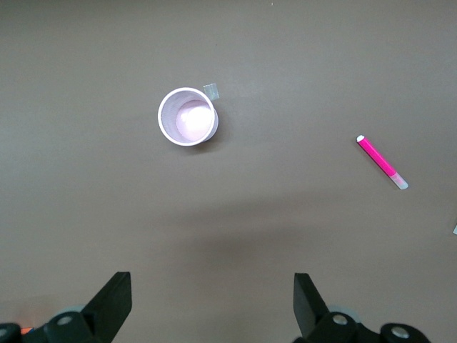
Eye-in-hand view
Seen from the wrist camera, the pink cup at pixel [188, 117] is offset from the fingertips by 7 centimetres to the left.
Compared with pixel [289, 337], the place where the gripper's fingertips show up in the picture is higher.
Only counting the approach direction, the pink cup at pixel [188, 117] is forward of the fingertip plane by 37 centimetres.
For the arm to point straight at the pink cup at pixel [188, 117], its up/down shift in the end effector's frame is 14 centimetres up.
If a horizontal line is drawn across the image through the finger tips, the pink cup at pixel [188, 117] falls above it.
